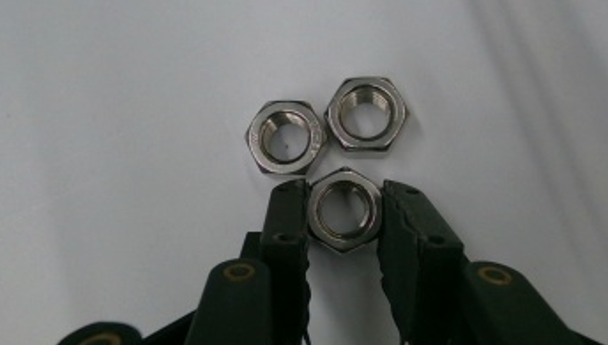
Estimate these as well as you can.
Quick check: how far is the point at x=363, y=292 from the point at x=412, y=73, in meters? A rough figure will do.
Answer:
Roughly 0.07 m.
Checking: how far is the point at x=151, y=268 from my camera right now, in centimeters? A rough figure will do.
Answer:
Depth: 12 cm.
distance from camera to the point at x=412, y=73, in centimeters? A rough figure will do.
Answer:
Maybe 12 cm.
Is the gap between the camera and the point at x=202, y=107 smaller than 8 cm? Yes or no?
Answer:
no
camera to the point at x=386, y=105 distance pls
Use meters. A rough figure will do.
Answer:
The camera is 0.11 m from the point at x=386, y=105.
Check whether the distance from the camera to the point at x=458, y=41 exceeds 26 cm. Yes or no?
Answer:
no
